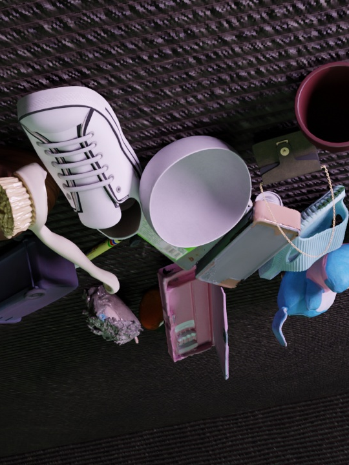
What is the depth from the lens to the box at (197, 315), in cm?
102.4
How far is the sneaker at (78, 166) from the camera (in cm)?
64.4
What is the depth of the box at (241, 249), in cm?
84.5
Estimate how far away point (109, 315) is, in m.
1.049
